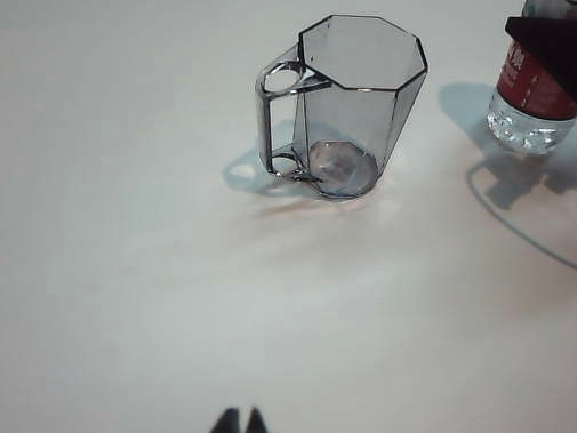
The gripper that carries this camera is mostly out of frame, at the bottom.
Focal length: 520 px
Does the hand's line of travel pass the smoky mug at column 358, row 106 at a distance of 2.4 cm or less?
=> No
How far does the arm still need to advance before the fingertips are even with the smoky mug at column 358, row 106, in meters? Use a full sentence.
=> Only counting the approach direction, the smoky mug at column 358, row 106 is forward of the fingertip plane by 0.239 m.
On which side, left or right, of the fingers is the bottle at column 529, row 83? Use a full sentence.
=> In this image, the bottle at column 529, row 83 sits on the gripper's right.
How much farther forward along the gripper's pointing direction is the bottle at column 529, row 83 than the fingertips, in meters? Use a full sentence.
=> The forward distance from the fingertips along the tool axis to the bottle at column 529, row 83 is 0.311 m.
